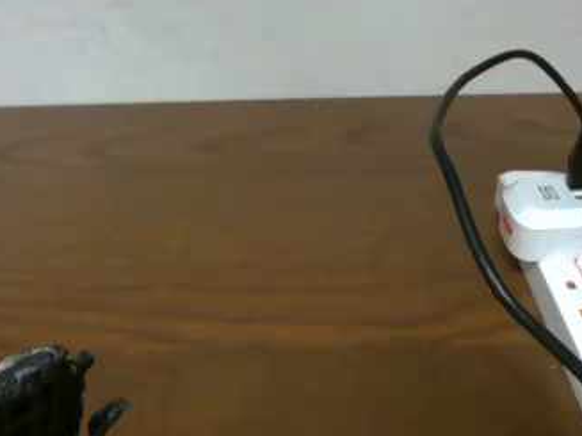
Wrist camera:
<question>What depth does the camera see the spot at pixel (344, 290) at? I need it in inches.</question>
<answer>I'd estimate 14.1 in.</answer>
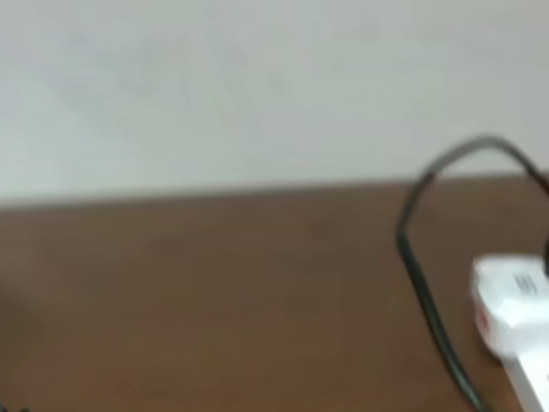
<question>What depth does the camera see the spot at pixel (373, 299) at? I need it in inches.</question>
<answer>I'd estimate 17.0 in.</answer>
